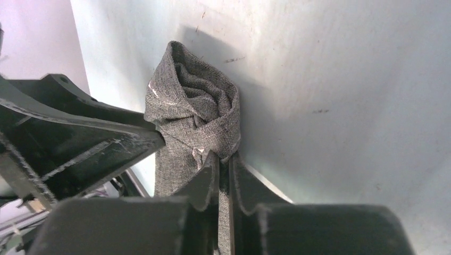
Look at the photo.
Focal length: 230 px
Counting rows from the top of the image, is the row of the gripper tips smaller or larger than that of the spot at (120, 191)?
smaller
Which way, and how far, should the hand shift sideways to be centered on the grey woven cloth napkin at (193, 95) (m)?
0.019 m to the left
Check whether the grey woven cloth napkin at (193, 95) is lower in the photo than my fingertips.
no
